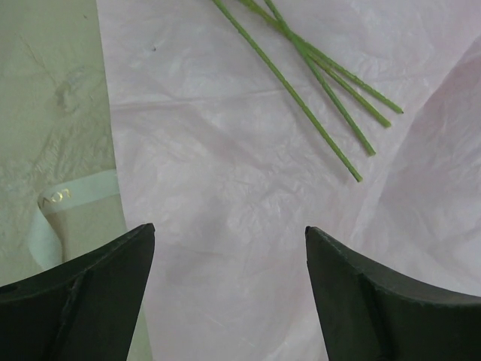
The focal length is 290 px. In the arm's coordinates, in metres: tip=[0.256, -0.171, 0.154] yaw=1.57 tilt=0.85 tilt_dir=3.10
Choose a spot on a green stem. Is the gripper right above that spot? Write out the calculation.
Green stem: at (326, 138)
Where the gripper would land: (229, 208)
Error right in the picture ≈ 0.098 m
Error up in the picture ≈ 0.070 m
Picture right, in the arm's axes = (cos(yaw), sin(yaw)) = (cos(1.57), sin(1.57)) = (0.001, 1.000)
Picture up, in the arm's axes = (-sin(yaw), cos(yaw)) = (-1.000, 0.001)
Move = error right * picture right + error up * picture up = 0.098 * (0.001, 1.000) + 0.070 * (-1.000, 0.001) = (-0.070, 0.098) m
New position = tip + move = (0.256, -0.171) + (-0.070, 0.098) = (0.186, -0.073) m
Distance to move = sqrt((-0.070)^2 + 0.098^2) = 0.120 m
Lined up (within 0.02 m)? 0.120 >= 0.02, so no
